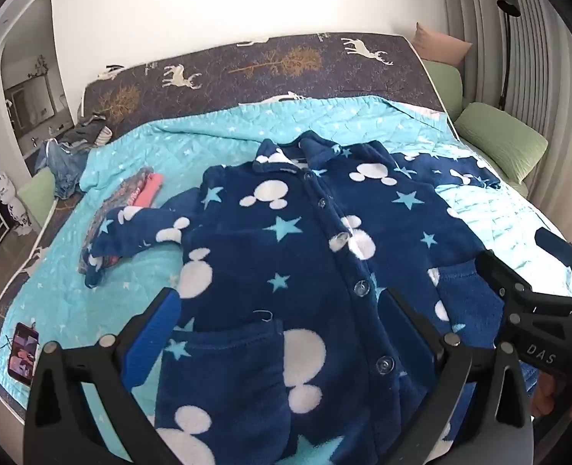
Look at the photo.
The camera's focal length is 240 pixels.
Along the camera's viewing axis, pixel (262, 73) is 87.2 cm out.
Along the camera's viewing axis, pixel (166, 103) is 87.6 cm out.
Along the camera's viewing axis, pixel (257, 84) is 86.6 cm out.
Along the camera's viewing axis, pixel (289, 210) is 33.7 cm out.
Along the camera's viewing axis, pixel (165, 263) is 30.7 cm out.
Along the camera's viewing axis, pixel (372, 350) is 17.0 cm out.
